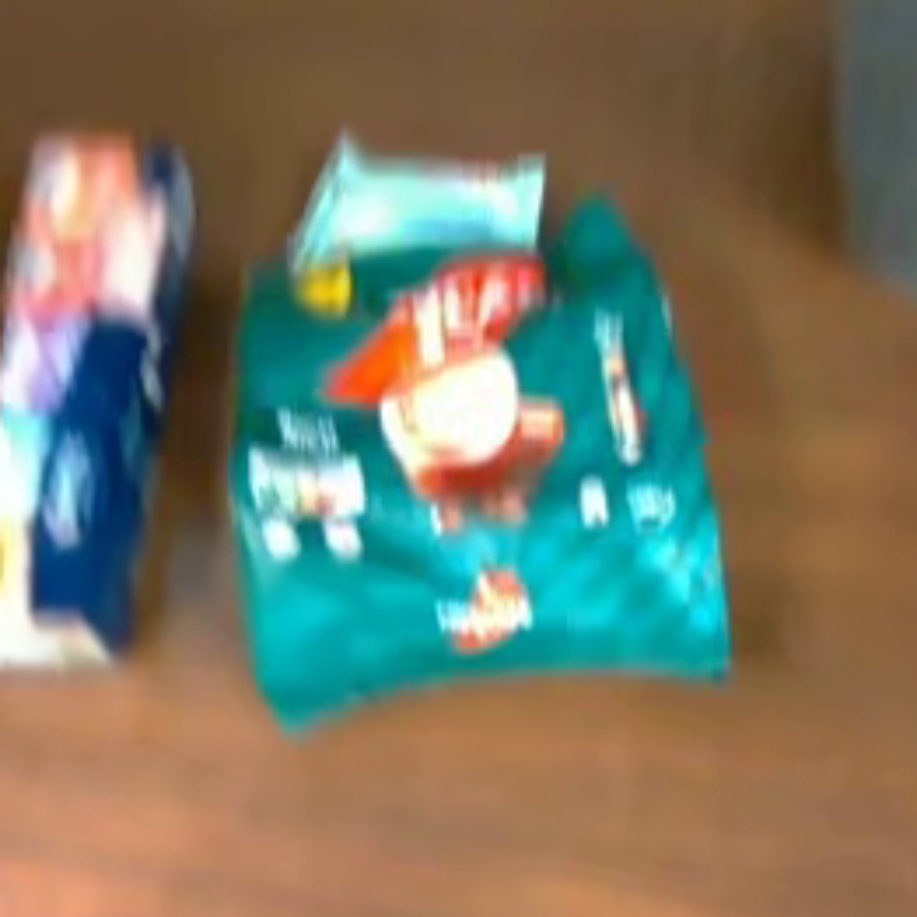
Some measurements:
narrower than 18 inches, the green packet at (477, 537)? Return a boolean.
true
